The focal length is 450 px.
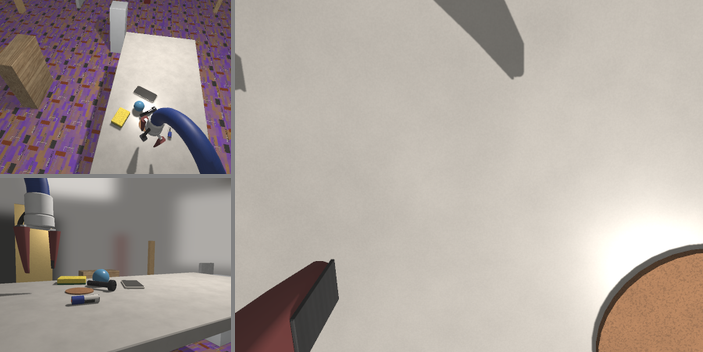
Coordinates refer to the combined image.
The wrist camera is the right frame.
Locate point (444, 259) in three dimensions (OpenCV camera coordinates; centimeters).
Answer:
(-1.1, 3.6, 19.6)

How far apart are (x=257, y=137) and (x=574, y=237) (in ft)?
0.448

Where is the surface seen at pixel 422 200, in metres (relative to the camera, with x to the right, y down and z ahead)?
(-0.019, 0.010, 0.189)

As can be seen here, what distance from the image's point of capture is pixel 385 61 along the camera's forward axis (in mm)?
174

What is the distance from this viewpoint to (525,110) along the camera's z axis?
179 mm

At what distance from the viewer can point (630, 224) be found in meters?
0.193

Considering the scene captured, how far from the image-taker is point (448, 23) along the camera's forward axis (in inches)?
6.70

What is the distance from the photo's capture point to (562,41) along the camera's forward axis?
0.172m

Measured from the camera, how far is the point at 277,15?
0.169m

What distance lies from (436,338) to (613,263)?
0.283ft

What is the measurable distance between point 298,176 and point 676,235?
16.1cm

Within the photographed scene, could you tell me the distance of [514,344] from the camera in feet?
0.683

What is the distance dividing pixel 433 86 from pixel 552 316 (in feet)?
0.375

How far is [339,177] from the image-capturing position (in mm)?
186

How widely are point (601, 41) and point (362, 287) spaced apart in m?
0.142

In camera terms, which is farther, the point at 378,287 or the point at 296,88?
the point at 378,287

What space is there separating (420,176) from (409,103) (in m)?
0.030

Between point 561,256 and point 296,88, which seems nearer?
point 296,88

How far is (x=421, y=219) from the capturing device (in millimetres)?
191

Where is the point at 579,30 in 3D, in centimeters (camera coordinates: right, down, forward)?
(4.2, -5.5, 17.2)
